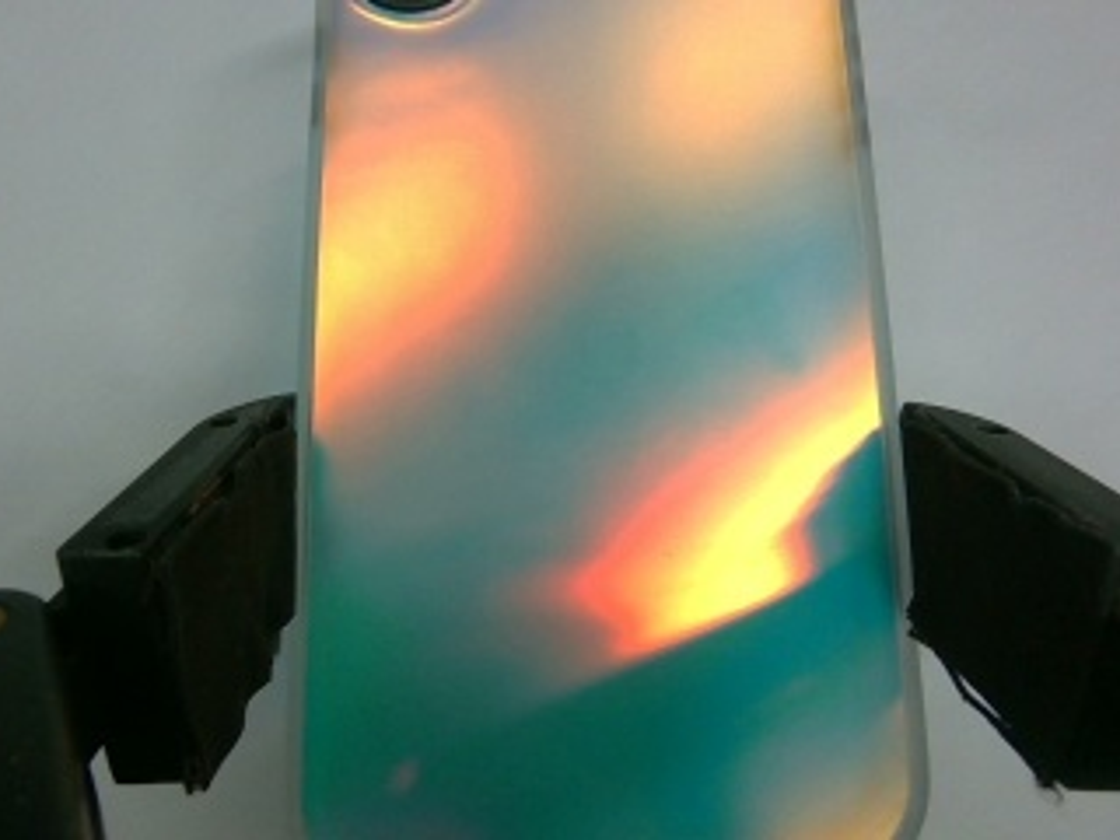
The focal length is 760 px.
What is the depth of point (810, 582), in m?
0.076
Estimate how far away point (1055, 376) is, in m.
0.138
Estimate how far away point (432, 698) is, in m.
0.075
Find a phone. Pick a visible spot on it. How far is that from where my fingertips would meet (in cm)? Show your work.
Where the fingertips would meet: pixel (594, 465), depth ≈ 11.2 cm
Phone: pixel (610, 666), depth ≈ 7.4 cm
Forward = object depth - fingertip depth = 7.4 - 11.2 = -3.8 cm
Right of the fingertips ≈ -0.2 cm
Down from the fingertips ≈ 1.8 cm
Straight-line distance = sqrt(forward^2 + right^2 + down^2) = sqrt((-3.8)^2 + (-0.2)^2 + 1.8^2) = 4.2 cm
